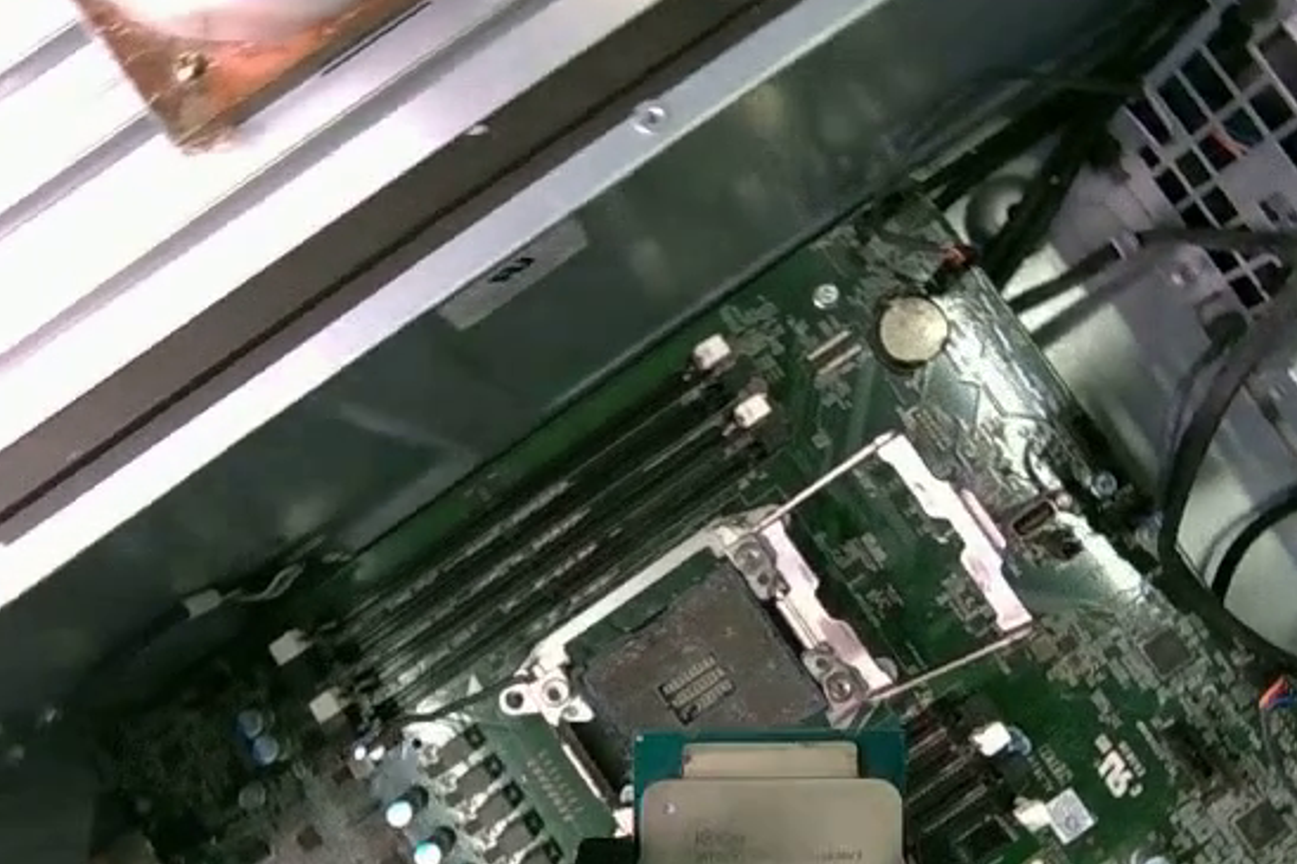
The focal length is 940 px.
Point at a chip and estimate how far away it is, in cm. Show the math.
Location: (706, 666)
Edge pixels: (592, 757), (777, 633)
Size in the image = √((777 − 592)² + (757 − 633)²) = 223 px
Real size ≈ 6.6 cm
Depth = focal length × real size ÷ size in the image = 940 × 6.6 ÷ 223 = 27.8 cm
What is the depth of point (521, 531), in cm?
28.0
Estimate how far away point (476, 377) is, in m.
0.212
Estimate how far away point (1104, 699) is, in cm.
27.9
